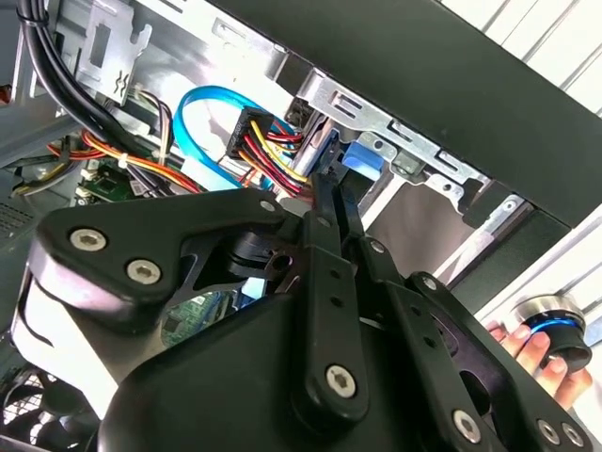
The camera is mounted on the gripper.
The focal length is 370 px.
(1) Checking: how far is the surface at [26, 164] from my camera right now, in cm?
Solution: Around 31.3 cm
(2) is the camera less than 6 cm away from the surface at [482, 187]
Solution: No
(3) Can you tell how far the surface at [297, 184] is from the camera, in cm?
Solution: Around 17.2 cm
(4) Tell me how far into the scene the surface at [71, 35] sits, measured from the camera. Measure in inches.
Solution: Around 10.9 in
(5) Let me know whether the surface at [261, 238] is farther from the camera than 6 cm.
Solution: Yes
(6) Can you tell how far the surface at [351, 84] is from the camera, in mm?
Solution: Around 126 mm
